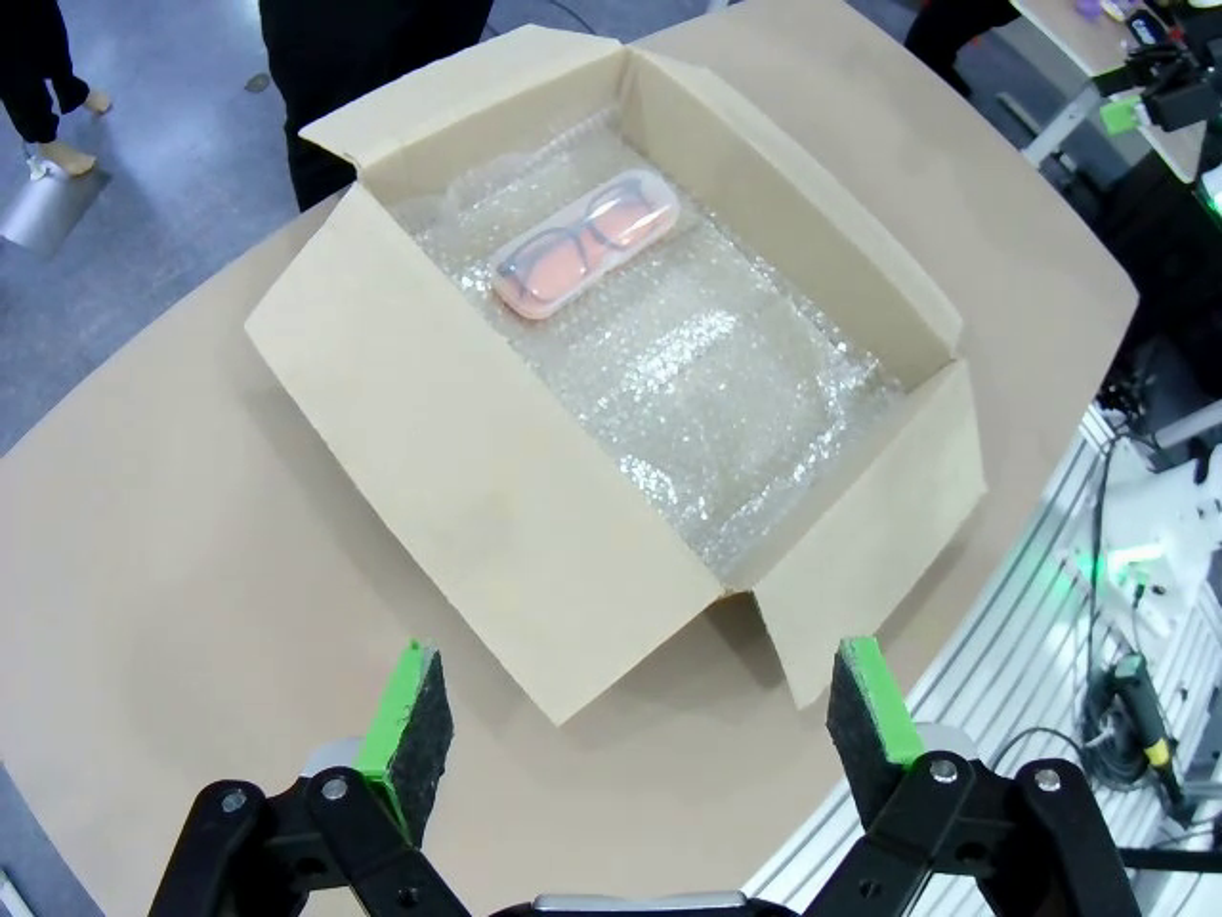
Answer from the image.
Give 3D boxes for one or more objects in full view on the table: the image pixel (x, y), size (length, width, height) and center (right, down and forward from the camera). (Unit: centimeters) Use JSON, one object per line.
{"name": "open cardboard box", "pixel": [568, 575], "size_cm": [53.1, 40.7, 10.3], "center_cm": [0.9, -9.5, 46.1]}

